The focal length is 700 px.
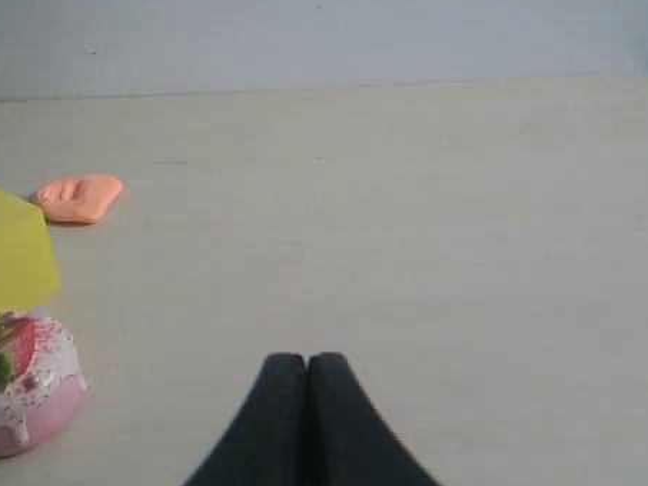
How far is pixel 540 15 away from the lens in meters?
0.671

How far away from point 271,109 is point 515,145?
0.219 metres

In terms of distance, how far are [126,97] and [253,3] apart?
5.91 inches

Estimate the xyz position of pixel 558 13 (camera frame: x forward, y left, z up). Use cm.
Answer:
(67.3, -22.3, 21.8)

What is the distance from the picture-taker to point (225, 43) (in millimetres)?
650

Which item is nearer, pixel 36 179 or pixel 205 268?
pixel 205 268

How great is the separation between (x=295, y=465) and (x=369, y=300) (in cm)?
34.2

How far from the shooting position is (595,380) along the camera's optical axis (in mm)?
381

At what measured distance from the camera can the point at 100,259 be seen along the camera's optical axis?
0.452m

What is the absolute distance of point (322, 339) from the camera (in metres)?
0.398

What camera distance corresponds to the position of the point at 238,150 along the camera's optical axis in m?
0.577

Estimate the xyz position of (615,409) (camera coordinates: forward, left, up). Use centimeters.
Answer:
(36.6, -14.6, -8.3)

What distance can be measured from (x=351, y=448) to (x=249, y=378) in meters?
0.294

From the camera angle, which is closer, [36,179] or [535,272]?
[535,272]

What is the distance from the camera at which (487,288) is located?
43.9cm

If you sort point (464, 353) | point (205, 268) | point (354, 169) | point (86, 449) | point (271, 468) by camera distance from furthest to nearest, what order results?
point (354, 169) > point (205, 268) > point (464, 353) > point (86, 449) > point (271, 468)

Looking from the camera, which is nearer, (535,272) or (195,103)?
(535,272)

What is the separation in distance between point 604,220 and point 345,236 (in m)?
0.184

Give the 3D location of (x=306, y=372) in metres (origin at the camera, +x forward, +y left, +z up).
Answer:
(0.108, 0.003, -0.020)

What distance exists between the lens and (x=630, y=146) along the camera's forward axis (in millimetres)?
597

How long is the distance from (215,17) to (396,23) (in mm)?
170

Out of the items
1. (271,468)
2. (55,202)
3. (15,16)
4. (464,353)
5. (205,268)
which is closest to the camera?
(271,468)

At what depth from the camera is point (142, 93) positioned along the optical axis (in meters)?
0.669
